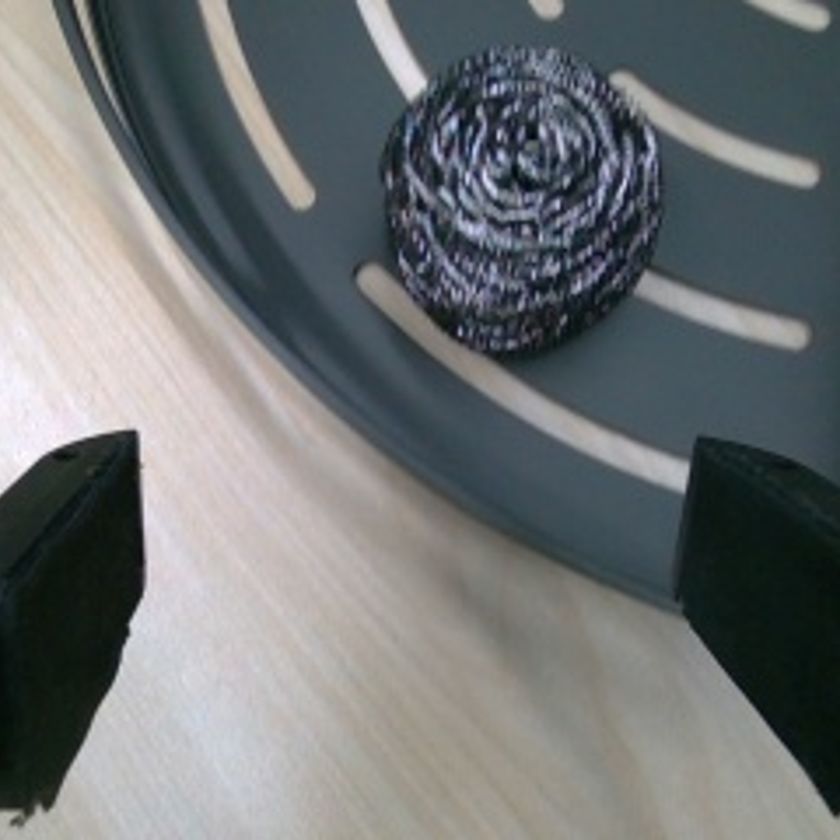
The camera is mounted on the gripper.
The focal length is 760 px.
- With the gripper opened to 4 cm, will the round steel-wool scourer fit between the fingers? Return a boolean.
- false
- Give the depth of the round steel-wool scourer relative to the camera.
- It's about 15.1 cm away.
